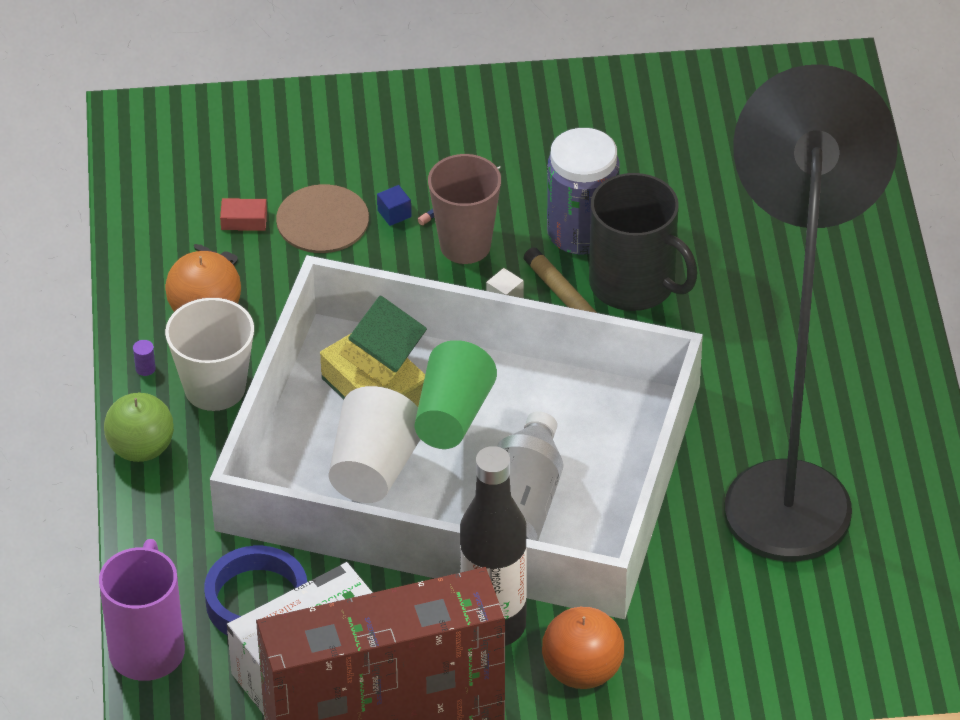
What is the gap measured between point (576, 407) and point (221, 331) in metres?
0.354

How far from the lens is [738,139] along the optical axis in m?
3.281

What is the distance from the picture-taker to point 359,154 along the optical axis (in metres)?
3.748

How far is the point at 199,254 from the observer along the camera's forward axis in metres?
3.560

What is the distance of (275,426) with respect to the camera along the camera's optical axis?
3492mm

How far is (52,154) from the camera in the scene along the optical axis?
4746mm

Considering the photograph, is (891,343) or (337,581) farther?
(891,343)

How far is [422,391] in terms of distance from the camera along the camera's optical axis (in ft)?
11.201

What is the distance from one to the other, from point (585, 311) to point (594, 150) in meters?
0.183

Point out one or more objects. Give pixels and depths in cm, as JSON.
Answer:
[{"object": "block", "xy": [243, 214], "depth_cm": 366.4}, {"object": "cup", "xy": [464, 205], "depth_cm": 356.4}]

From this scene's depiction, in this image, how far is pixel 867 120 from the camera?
127.62 inches

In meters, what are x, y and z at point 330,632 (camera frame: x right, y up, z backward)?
(-0.129, -0.235, -3.104)

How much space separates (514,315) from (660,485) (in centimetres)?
24.4

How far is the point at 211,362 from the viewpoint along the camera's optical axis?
3.440 m

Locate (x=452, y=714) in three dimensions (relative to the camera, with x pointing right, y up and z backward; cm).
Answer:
(-2.4, -31.4, -319.5)

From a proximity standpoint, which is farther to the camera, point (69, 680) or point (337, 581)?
point (69, 680)

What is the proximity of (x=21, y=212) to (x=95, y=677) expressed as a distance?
2.525 ft
